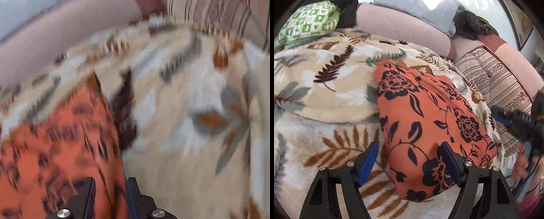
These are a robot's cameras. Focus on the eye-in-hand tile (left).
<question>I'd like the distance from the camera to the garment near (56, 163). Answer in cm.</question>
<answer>~19.3 cm.</answer>
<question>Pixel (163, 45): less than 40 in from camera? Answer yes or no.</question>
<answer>Yes.</answer>
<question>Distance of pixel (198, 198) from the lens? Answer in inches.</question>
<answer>~6.4 in.</answer>
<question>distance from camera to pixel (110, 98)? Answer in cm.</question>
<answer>~32.9 cm.</answer>
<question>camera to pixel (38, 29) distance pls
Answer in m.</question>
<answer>~0.490 m.</answer>
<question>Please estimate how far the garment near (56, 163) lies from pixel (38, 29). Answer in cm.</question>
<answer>~53.5 cm.</answer>
